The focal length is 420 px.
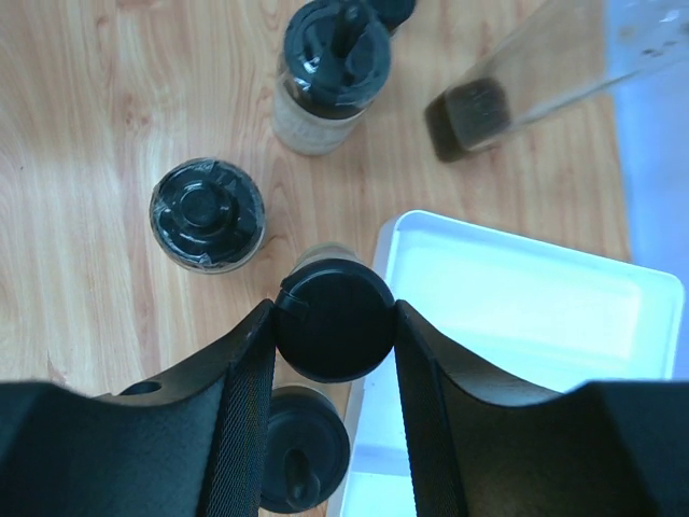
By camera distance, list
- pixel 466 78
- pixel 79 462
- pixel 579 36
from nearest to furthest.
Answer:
pixel 79 462 < pixel 579 36 < pixel 466 78

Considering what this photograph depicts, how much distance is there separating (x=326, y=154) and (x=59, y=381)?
258 millimetres

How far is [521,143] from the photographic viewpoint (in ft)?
1.233

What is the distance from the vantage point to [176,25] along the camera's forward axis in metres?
0.314

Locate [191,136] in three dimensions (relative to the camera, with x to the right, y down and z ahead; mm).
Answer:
(-113, -91, 315)

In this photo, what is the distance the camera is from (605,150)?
39.5 cm

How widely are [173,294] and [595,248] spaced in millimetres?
376

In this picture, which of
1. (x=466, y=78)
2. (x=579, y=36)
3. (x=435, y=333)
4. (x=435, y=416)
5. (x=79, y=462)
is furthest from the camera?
(x=466, y=78)

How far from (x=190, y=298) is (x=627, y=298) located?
0.394 m

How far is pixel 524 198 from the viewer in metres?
0.375

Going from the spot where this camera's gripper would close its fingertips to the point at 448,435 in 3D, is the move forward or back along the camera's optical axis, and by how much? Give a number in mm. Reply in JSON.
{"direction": "back", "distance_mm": 75}

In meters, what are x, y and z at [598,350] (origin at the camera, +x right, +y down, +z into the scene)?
(0.240, 0.087, 0.384)

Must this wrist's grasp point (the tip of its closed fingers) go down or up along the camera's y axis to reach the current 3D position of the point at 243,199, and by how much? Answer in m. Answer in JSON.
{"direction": "up", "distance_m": 0.050}

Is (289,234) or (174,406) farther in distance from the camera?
(289,234)

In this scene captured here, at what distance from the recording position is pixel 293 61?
0.735 feet

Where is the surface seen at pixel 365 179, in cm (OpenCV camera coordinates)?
(2.1, -6.3, 34.4)

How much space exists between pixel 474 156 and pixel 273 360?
0.270 meters

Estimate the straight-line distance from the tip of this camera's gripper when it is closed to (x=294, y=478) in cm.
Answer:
9.6

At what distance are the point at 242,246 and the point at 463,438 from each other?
0.170m

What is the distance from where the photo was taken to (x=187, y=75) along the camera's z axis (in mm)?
315

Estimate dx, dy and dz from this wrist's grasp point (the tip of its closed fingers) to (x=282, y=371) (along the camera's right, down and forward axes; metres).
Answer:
(-0.042, 0.066, 0.165)

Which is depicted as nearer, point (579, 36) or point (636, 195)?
point (579, 36)

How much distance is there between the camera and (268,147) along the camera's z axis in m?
0.327

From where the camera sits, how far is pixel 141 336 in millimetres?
304

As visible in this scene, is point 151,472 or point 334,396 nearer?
point 151,472

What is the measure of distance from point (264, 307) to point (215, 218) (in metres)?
0.062

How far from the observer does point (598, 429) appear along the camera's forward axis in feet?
0.121
